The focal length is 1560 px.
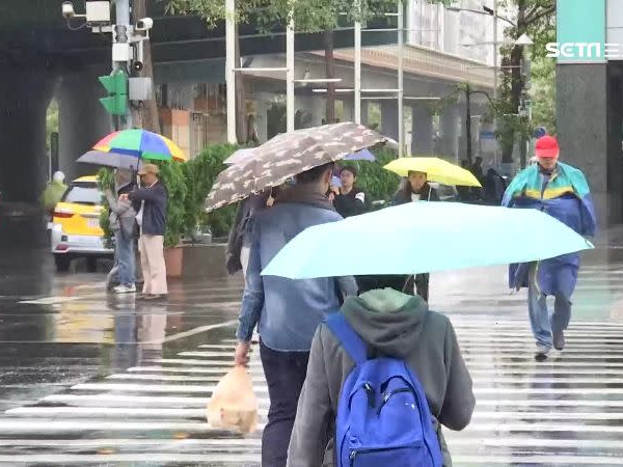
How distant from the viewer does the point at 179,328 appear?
16.6m

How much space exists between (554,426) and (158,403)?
9.58ft

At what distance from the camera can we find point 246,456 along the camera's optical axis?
9067 millimetres

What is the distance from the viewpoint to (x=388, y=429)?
15.4ft

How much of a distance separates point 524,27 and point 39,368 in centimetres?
3701

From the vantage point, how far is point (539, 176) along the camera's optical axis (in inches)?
510

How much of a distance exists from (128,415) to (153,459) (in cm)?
166

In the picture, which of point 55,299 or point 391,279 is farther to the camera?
point 55,299

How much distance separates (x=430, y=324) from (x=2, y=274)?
70.1ft

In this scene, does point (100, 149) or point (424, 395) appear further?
point (100, 149)

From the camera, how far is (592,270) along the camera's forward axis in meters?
22.7

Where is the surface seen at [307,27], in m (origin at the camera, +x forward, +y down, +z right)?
(30.91, -4.09, -0.07)

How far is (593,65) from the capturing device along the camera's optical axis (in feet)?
111

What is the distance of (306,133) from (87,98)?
2165 inches

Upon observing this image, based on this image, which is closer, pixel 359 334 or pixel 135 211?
pixel 359 334

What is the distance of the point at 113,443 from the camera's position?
9.54m

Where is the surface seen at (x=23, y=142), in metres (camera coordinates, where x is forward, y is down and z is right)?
(62.72, -3.65, -11.57)

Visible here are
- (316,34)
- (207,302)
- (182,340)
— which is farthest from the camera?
(316,34)

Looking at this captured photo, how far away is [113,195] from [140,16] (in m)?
4.27

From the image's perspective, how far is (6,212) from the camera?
187ft

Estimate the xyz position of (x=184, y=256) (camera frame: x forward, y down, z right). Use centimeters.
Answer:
(2357, 35, -192)

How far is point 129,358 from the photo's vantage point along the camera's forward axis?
45.7ft

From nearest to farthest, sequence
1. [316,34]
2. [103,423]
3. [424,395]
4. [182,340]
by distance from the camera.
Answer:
[424,395] → [103,423] → [182,340] → [316,34]
